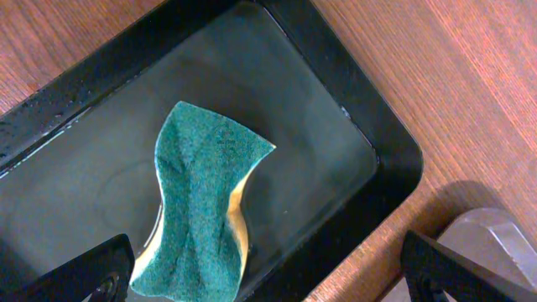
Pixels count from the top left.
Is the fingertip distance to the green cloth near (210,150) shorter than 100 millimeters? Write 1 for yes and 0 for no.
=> 1
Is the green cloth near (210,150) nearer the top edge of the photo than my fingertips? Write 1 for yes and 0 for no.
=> 1
